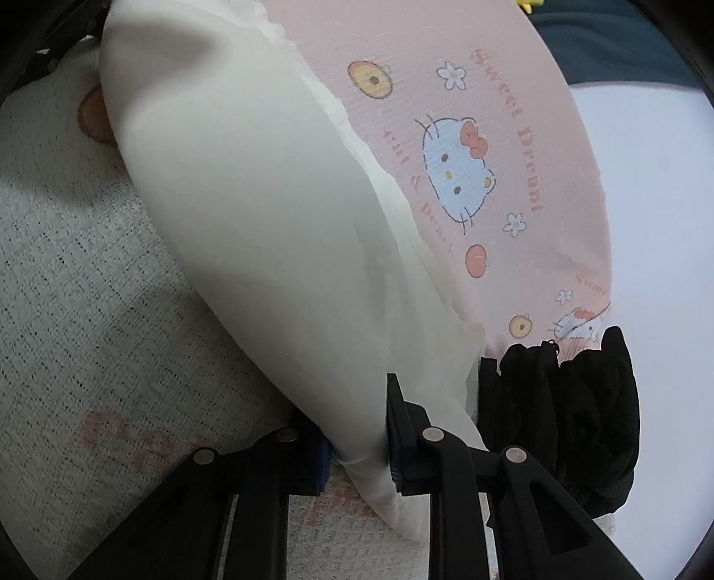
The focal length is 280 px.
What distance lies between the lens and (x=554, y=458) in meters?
0.219

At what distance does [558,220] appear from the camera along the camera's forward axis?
449 millimetres

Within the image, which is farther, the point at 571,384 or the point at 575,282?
the point at 575,282

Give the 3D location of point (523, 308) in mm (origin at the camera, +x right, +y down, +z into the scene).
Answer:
(375, 12, 542)

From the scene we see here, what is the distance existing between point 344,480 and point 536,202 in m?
0.559

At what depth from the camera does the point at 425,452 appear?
0.070 meters

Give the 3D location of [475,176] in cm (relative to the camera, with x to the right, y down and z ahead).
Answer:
(19.9, -21.4, 40.1)

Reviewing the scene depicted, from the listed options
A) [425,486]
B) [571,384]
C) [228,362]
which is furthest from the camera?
[571,384]

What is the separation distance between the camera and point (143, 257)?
0.072m

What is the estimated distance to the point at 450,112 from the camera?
1.101 feet

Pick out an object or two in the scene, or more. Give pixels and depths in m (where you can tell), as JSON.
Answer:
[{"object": "white knit blanket", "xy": [80, 286]}, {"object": "pink cartoon-print sheet", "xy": [500, 147], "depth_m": 0.379}]

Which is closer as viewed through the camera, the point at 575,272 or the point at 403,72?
the point at 403,72

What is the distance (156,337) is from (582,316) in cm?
82.0

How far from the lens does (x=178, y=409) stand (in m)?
0.069

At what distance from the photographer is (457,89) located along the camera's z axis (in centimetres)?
31.9

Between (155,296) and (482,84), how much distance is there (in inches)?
20.22

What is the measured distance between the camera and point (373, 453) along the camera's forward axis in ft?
0.287

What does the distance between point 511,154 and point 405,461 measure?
516 millimetres
